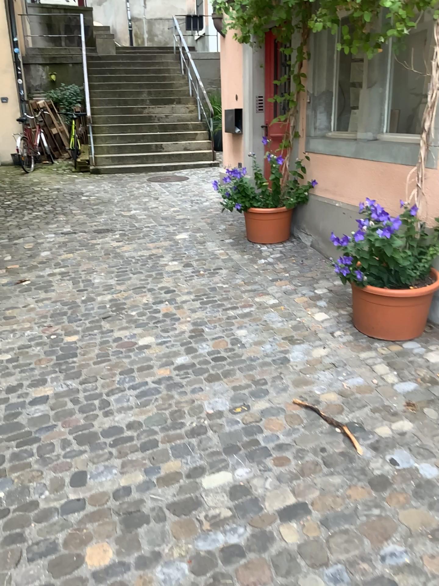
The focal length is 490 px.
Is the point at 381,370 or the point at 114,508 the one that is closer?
the point at 114,508

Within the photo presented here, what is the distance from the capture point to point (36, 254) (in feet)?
15.0

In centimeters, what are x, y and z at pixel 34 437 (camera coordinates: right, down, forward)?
(-87, 71, 229)

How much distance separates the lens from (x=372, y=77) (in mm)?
3656

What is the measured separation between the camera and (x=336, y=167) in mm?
4078

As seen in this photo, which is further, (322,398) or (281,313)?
(281,313)

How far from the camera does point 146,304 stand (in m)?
3.55

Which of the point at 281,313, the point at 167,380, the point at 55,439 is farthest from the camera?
the point at 281,313

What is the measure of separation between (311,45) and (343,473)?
384 cm

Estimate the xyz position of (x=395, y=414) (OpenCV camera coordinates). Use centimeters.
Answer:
(85, 62, 235)

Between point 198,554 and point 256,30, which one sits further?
point 256,30

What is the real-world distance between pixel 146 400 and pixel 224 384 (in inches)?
16.6

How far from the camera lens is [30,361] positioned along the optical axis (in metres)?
2.90

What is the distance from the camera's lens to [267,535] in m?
1.76

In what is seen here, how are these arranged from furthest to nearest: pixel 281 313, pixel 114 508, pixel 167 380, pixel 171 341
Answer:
pixel 281 313, pixel 171 341, pixel 167 380, pixel 114 508

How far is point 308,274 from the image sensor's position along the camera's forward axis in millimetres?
3980

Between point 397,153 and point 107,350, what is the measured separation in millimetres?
2351

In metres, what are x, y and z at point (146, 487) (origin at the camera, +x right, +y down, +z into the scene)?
(-0.29, 0.82, 1.98)

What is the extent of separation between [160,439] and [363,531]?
947 mm

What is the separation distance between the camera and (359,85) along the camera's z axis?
4.17 meters

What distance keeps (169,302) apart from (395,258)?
162 centimetres

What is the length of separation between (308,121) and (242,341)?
2.64 metres

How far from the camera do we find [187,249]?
181 inches
